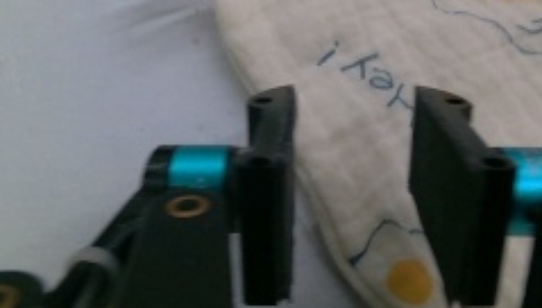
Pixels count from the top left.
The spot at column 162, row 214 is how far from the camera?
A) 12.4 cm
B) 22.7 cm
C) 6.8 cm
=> C) 6.8 cm
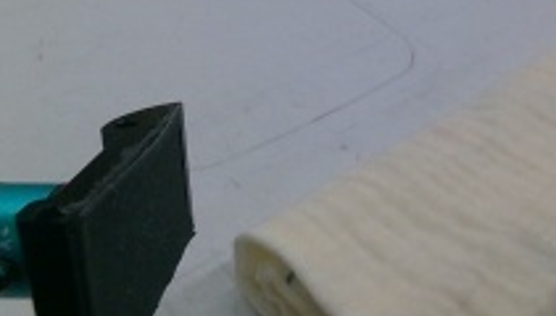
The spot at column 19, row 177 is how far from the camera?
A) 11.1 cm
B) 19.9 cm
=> B) 19.9 cm
